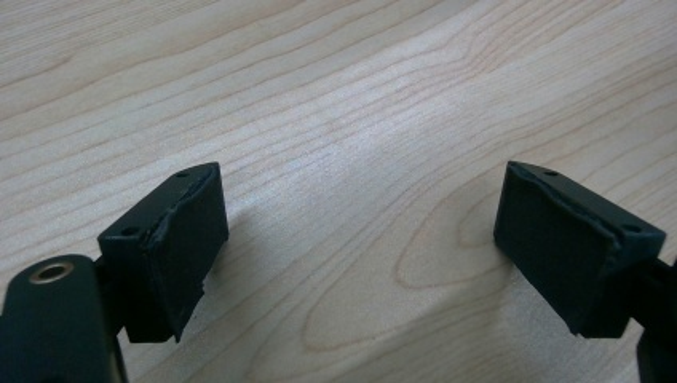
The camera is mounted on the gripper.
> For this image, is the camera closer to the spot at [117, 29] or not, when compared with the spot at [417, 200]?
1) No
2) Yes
1
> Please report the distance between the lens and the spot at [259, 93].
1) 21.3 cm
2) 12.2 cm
2
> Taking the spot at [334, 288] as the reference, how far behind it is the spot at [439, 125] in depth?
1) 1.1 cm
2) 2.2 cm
2
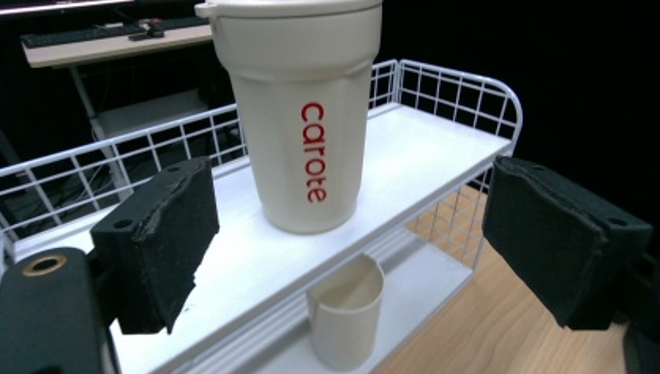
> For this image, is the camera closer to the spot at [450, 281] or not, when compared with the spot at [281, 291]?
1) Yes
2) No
2
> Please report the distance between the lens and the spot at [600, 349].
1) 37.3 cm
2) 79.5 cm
1
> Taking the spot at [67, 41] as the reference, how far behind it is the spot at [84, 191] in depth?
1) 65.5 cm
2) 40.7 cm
2
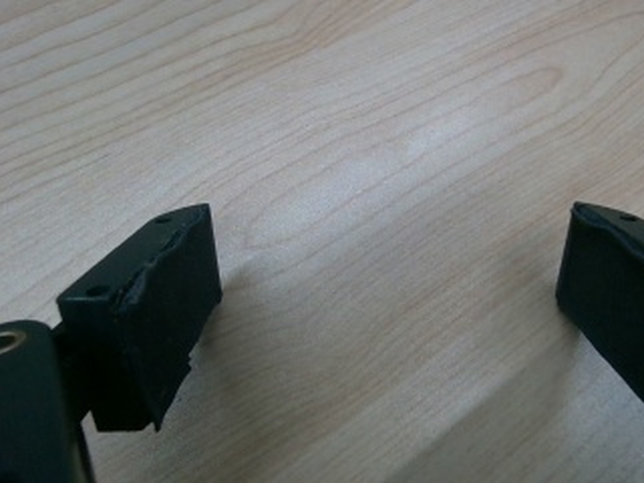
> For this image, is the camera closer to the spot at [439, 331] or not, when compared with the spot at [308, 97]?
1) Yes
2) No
1
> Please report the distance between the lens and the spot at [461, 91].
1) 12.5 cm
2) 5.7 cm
1
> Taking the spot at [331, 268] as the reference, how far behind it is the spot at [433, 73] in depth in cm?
2.4 cm
